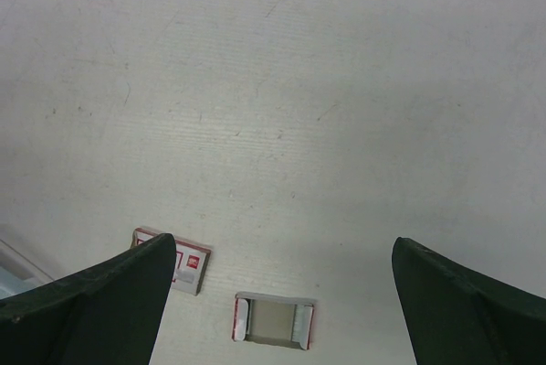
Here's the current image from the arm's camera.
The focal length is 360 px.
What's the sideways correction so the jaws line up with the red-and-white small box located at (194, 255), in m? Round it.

left: 0.08

